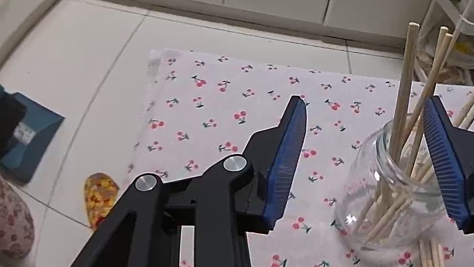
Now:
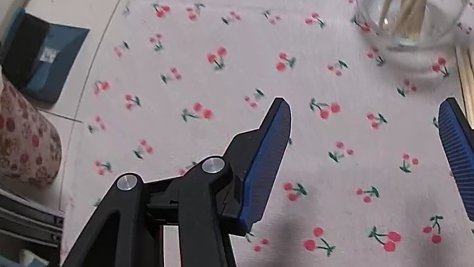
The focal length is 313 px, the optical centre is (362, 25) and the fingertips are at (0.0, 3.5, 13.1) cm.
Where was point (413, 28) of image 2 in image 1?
[383, 237]
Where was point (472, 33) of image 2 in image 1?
[433, 228]
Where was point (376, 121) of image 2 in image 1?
out of view
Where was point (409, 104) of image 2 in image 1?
out of view
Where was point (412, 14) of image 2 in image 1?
[383, 235]
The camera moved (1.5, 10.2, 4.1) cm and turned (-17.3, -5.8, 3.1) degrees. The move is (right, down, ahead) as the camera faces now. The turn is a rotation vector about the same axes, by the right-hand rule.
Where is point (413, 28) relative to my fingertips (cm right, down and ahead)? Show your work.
Same point in image 1: (383, 237)
Lens distortion: too large to triangulate
Depth ≈ 21.3 cm
Right of the camera = (x − centre x) × depth / focal length = (413 − 362) × 21.3 / 313 = 3.5 cm
Down from the camera = (y − centre y) × depth / focal length = (28 − 25) × 21.3 / 313 = 0.2 cm
Offset = (right, down, depth) − fingertips = (3.5, 0.2, 21.3) − (0.0, 3.5, 13.1) = (3.5, -3.3, 8.2) cm
If I closed now, would that point be between the fingertips? no
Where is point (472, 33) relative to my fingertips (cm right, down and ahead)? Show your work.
Same point in image 1: (433, 228)
Lens distortion: too large to triangulate
Depth ≈ 25.4 cm
Right of the camera ≈ 9.3 cm
Down from the camera ≈ 0.7 cm
Offset = (right, down, depth) − fingertips = (9.3, 0.7, 25.4) − (0.0, 3.5, 13.1) = (9.3, -2.8, 12.3) cm
If I closed now, would that point be between the fingertips? no
